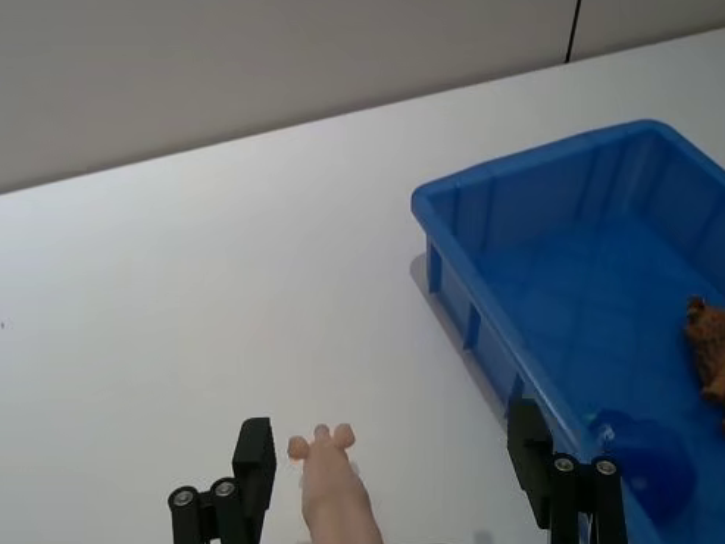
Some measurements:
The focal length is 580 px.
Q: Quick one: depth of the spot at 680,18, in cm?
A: 55.3
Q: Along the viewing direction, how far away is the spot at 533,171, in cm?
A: 33.7
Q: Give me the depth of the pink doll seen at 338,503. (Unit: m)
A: 0.237
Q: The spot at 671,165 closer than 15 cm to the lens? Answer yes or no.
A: no
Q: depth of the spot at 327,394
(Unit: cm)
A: 32.5
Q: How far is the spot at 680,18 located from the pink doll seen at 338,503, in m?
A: 0.571
